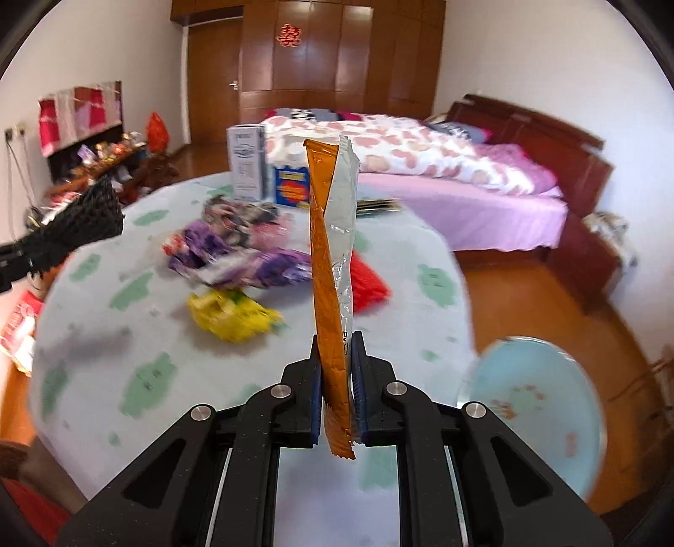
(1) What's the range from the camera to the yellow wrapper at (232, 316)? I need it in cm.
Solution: about 18.7 centimetres
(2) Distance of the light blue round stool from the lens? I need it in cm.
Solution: about 24.9 centimetres
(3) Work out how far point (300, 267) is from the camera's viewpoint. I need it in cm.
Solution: about 24.0 centimetres
